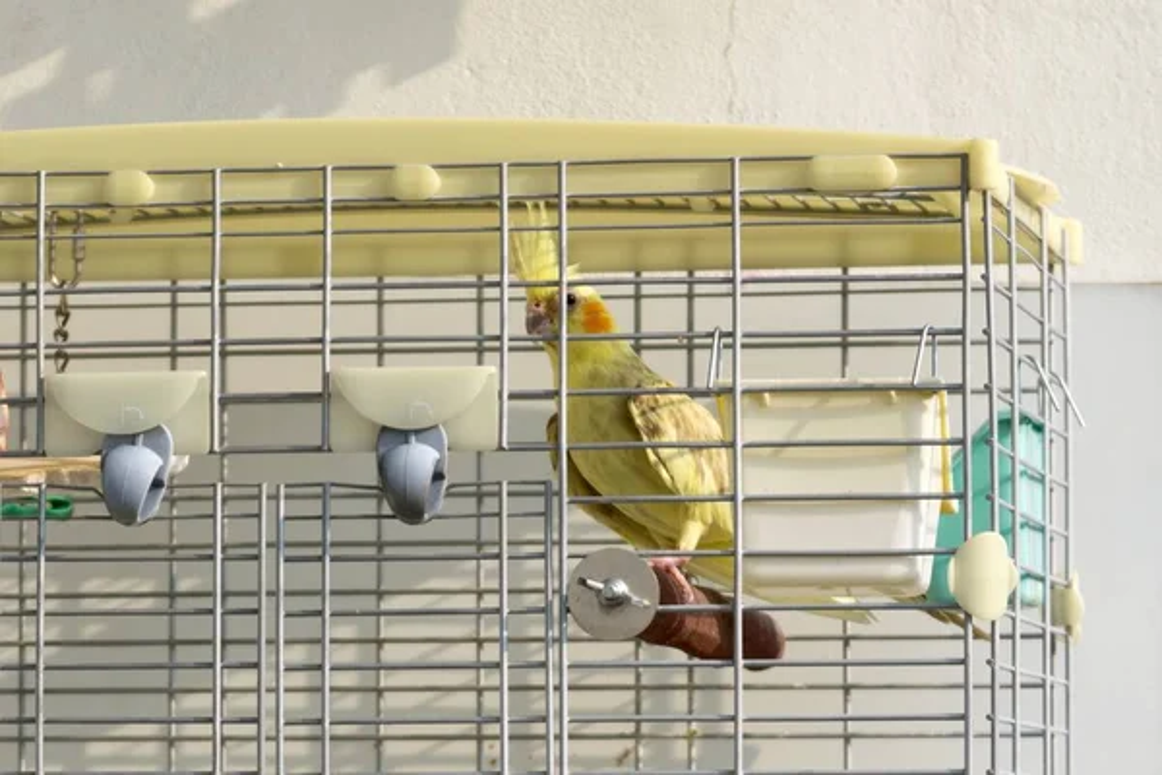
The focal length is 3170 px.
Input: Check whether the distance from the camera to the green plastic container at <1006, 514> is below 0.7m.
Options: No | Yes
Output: No
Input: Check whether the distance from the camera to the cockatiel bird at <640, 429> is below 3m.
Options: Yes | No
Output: Yes
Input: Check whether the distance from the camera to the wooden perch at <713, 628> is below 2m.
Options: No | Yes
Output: Yes
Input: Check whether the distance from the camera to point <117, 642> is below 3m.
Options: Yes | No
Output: Yes
